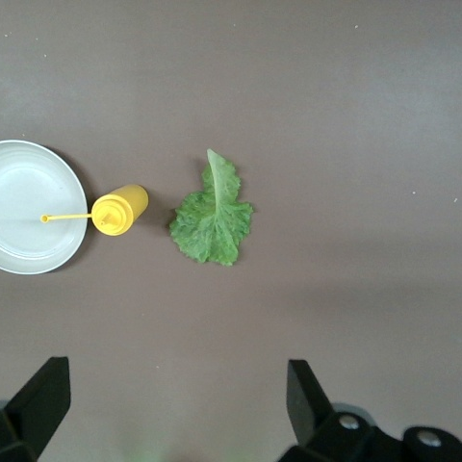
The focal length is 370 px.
- If a tracker's offset is estimated x minus true x (rightward positive), and it put the estimate on the yellow squeeze bottle at 118,209 when the truth was the green lettuce leaf at 212,217, is the offset negative or positive?
- negative
- A tray lid slides in from the camera's right side. Which is hidden first: the yellow squeeze bottle at 118,209 or the green lettuce leaf at 212,217?
- the green lettuce leaf
